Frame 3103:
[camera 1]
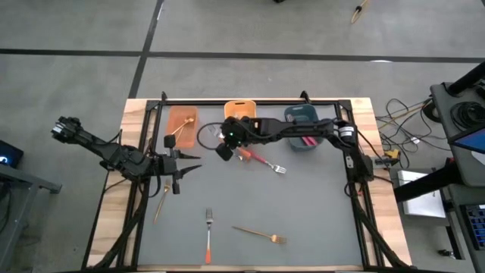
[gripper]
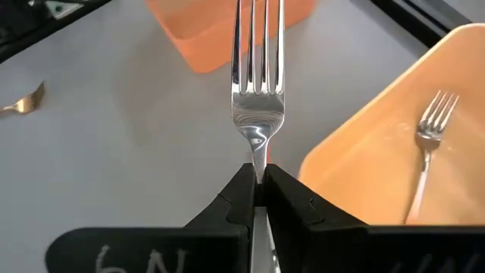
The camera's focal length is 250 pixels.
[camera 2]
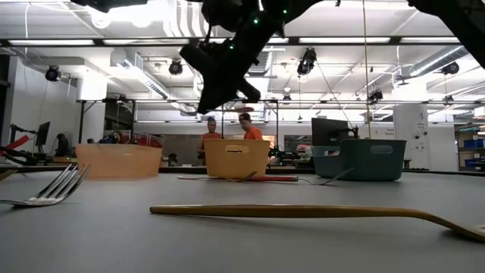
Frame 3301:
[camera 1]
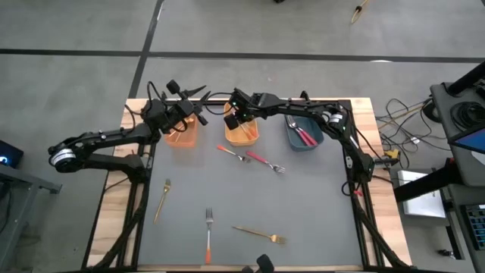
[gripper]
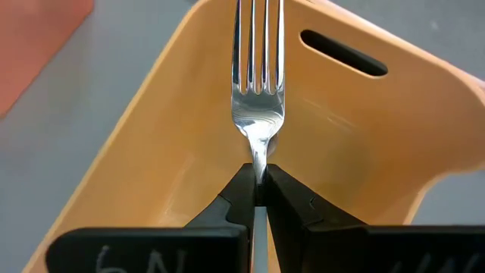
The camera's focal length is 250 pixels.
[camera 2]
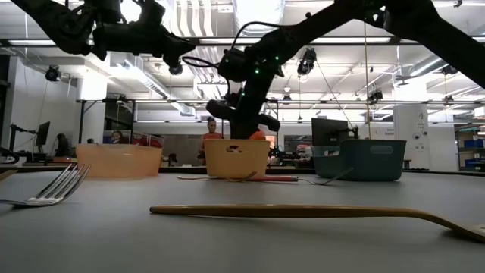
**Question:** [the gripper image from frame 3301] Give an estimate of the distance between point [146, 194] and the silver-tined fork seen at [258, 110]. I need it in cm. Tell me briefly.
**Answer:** They're about 9.0 cm apart.

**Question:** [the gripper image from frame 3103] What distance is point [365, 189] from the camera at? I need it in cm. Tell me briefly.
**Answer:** Somewhere near 22.2 cm.

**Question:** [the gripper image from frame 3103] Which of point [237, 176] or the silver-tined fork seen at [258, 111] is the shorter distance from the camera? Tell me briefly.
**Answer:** Point [237, 176] is closest.

